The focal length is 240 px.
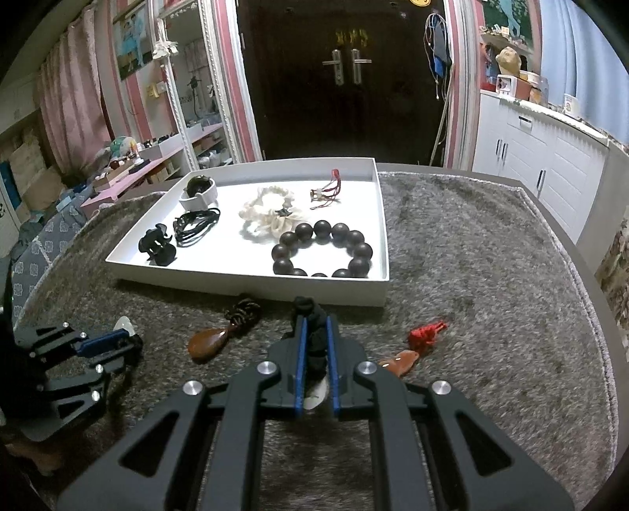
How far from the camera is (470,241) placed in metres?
0.233

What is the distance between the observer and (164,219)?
330mm

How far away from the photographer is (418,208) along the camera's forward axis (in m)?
0.283

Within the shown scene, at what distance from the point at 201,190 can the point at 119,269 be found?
0.180 meters

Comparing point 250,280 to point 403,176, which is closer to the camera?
point 250,280

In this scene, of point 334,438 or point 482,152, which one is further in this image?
point 482,152

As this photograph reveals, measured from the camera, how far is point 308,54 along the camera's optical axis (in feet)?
3.946

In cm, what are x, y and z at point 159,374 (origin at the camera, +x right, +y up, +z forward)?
(-13.0, -9.6, 15.4)

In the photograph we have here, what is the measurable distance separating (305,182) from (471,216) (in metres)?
0.246

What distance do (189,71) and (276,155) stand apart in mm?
1038

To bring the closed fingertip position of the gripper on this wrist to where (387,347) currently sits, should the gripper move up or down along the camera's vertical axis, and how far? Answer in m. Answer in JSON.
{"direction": "down", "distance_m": 0.027}

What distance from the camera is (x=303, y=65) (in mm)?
1265

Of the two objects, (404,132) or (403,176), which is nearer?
(403,176)

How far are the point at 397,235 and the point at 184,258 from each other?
245 millimetres

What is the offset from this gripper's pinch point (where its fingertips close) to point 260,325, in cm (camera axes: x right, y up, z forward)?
(-4.5, -1.8, 5.8)

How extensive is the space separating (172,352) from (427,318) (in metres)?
0.214

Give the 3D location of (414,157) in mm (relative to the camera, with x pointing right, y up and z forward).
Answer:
(753, 760, 1606)

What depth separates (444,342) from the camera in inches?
6.12

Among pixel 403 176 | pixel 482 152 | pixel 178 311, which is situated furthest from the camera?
pixel 482 152

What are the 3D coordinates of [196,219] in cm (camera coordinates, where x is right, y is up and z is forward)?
(-17.3, 5.7, 31.9)

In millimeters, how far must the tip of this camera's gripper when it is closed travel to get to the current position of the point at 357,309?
69

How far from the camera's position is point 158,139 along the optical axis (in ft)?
4.341

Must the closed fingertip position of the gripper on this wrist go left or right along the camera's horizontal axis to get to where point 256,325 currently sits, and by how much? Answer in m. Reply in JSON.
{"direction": "left", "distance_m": 0.049}

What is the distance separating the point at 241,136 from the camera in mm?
1483

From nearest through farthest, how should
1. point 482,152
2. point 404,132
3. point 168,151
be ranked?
point 482,152
point 168,151
point 404,132

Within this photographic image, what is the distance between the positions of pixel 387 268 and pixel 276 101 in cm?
177.2

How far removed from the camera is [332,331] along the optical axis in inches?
4.13
